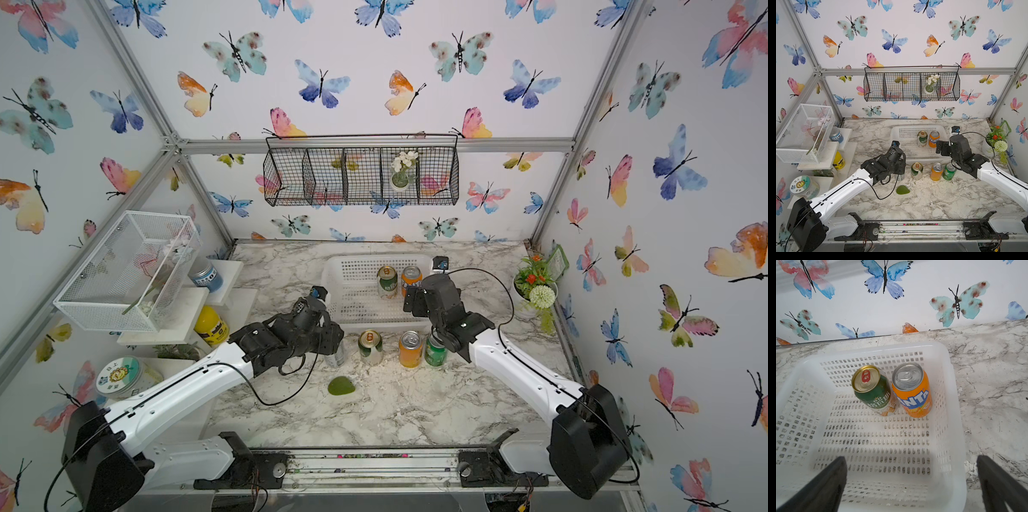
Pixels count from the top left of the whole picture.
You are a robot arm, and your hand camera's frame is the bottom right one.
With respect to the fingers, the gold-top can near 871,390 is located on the left.
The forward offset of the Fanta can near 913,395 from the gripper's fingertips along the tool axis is 5.2 inches.
